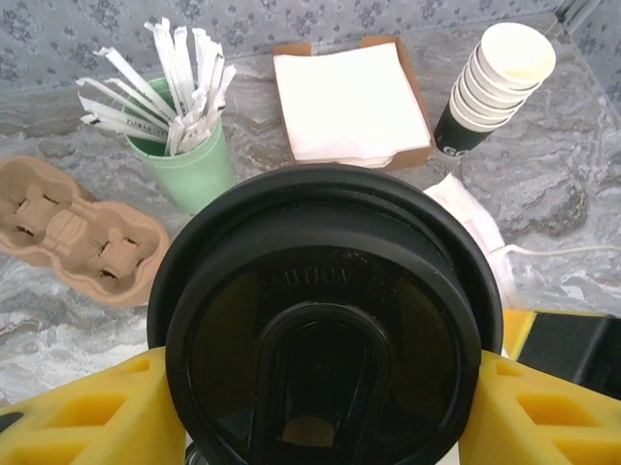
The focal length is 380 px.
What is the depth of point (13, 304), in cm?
48.3
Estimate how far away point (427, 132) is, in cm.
55.9
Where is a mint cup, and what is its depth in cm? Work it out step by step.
Position in the image: (195, 176)
Endpoints: (153, 177), (229, 157)
Span in the image = sqrt((229 - 153)**2 + (177 - 157)**2) = 79 px
Real span ~ 9.6 cm
Depth = focal length * real span / span in the image = 380 * 9.6 / 79 = 46.2 cm
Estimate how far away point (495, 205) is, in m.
0.585
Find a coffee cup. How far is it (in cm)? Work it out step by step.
Position in the image: (516, 55)
Endpoints: (481, 42), (551, 70)
Span in the image = sqrt((551 - 481)**2 + (70 - 42)**2) = 75 px
Real span ~ 8.6 cm
Depth = focal length * real span / span in the image = 380 * 8.6 / 75 = 43.6 cm
